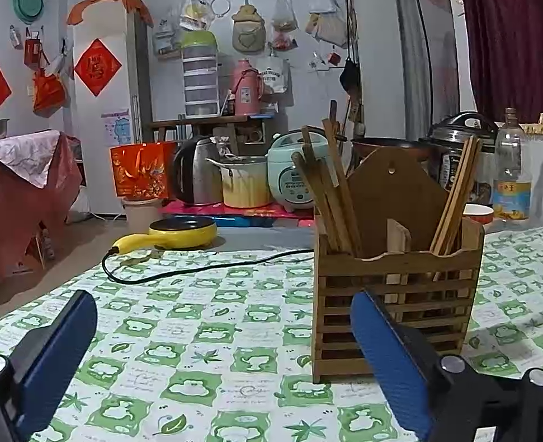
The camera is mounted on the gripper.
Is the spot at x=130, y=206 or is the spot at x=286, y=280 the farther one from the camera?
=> The spot at x=130, y=206
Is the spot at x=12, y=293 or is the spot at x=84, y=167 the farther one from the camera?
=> The spot at x=84, y=167
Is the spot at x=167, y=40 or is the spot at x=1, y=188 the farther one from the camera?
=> The spot at x=167, y=40
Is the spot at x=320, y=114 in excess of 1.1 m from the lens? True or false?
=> True
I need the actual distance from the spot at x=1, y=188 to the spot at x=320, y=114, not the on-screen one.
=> 2.11 m
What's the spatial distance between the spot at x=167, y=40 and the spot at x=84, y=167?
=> 1.21 m
